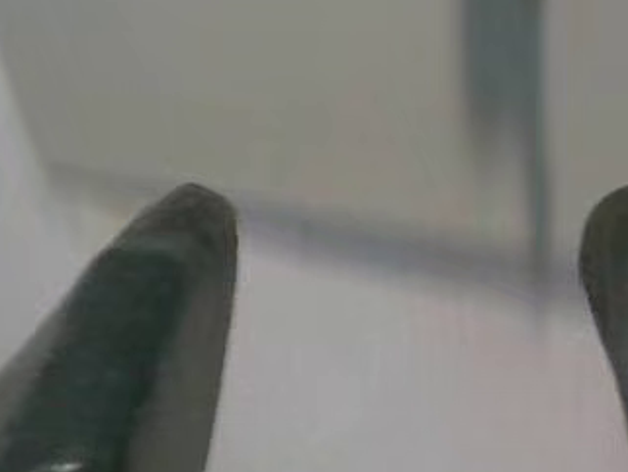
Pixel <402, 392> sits 20.3 cm from the camera.
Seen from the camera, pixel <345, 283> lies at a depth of 20.0 cm.
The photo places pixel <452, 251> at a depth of 16.8 cm.
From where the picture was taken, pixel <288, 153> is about 19.2 cm away.
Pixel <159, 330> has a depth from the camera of 6.8 cm.
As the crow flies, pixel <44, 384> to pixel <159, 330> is 1.0 cm.
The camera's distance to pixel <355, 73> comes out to 16.4 cm.
